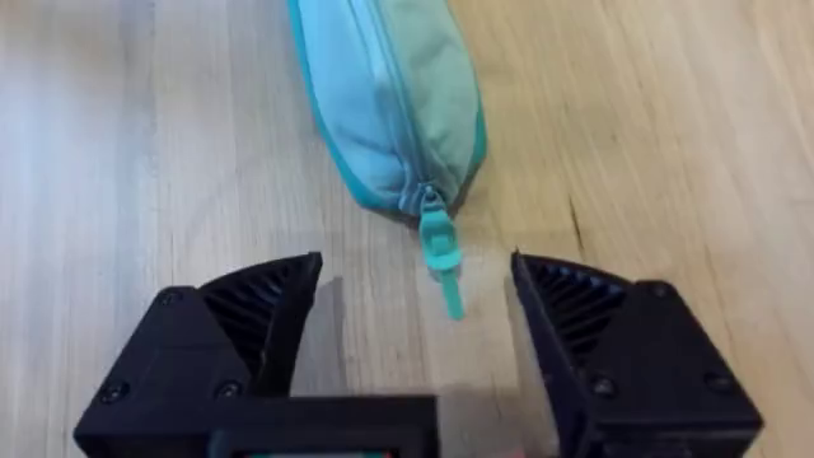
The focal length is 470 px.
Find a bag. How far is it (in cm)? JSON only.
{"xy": [387, 88], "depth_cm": 17.9}
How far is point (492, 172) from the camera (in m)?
0.262
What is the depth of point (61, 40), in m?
0.288
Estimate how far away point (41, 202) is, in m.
0.261
